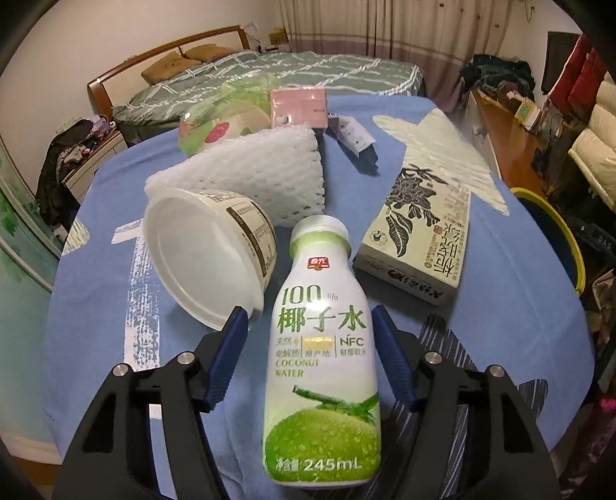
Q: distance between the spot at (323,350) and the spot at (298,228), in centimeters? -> 8.3 cm
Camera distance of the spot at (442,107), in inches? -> 80.1 in
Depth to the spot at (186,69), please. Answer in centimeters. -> 136.4 cm
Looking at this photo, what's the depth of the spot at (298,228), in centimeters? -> 15.1 cm
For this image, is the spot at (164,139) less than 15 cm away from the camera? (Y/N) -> N
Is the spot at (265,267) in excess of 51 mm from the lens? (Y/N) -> Y
